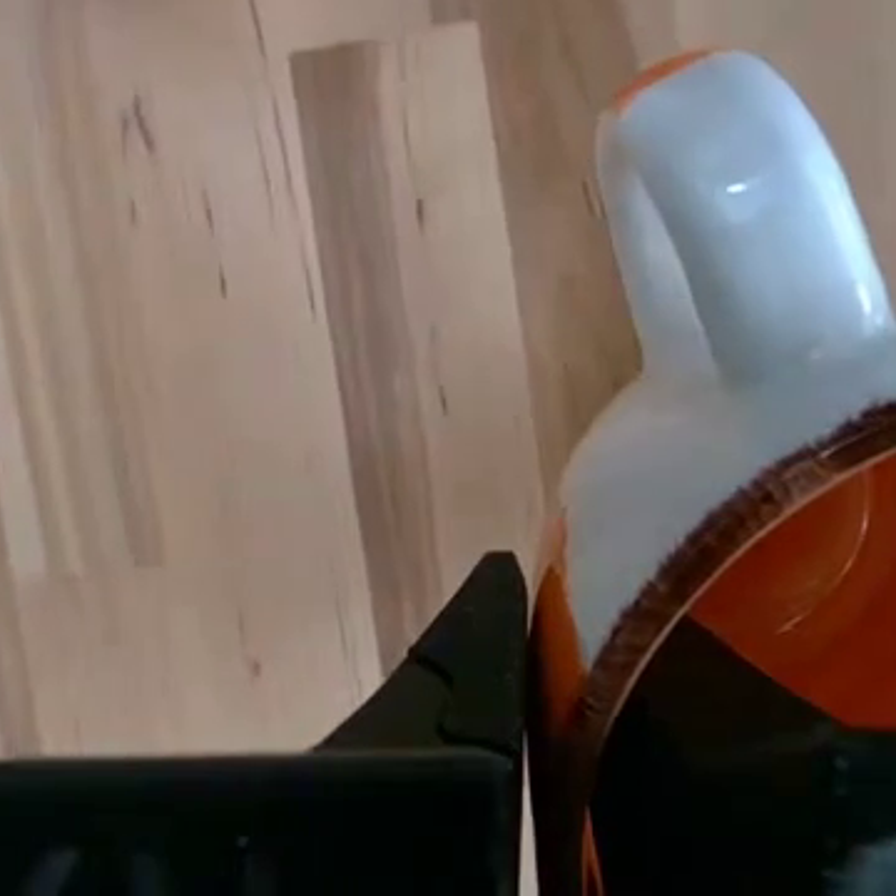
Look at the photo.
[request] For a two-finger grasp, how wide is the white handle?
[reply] 2.4 cm
